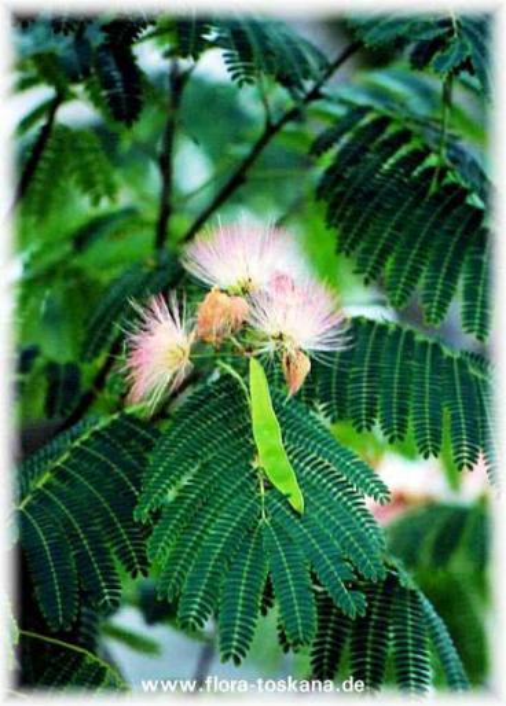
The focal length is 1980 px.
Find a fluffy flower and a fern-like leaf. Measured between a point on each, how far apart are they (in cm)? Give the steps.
Fluffy flower: pixel (241, 257), depth ≈ 90.2 cm
Fern-like leaf: pixel (403, 212), depth ≈ 104.9 cm
Difference across the image ≈ 9.1 cm
Depth difference = 104.9 − 90.2 = 14.7 cm
Distance = √(difference across the image² + depth difference²) = √(9.1² + 14.7²) = 17.3 cm
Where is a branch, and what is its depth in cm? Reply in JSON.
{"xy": [267, 139], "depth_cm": 114.9}
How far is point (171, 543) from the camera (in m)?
0.877
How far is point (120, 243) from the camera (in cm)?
127.7
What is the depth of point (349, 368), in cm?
99.1
